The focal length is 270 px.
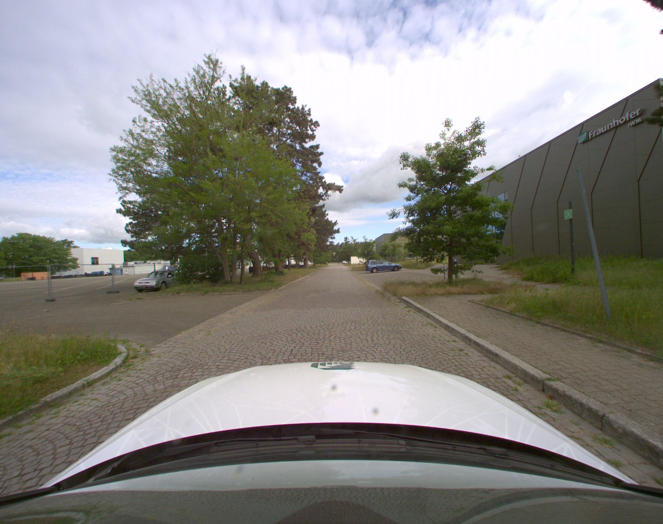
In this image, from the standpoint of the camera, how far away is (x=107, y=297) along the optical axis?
52.7 feet

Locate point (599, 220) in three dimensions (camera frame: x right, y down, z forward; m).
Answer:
(17.67, -2.73, 17.69)

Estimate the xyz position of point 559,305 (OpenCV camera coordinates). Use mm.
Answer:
(4751, 901, 5594)

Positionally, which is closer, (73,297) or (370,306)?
(370,306)

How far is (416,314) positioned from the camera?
7475 millimetres

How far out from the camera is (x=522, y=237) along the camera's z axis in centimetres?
2493

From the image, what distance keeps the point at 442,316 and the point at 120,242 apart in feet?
78.6

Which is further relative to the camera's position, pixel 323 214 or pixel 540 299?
pixel 323 214

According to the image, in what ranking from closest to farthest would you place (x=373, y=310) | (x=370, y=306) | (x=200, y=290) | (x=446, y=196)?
(x=373, y=310), (x=370, y=306), (x=446, y=196), (x=200, y=290)

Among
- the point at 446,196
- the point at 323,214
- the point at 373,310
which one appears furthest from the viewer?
the point at 323,214

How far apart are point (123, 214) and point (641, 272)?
30.6 metres

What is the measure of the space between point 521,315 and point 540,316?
38 cm

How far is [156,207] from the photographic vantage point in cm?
1892

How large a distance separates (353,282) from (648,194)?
1739 cm

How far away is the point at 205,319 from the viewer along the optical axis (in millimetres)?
8192

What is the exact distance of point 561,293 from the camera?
625 centimetres

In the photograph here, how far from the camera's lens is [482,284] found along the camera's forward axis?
468 inches

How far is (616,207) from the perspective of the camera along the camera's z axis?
16531 millimetres

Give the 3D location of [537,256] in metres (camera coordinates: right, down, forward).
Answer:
(14.52, -0.41, 18.84)

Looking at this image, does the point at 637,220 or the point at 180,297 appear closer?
the point at 180,297

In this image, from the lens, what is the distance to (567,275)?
39.1 ft

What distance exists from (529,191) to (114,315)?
30225 mm

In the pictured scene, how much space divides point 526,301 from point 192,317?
30.0 feet
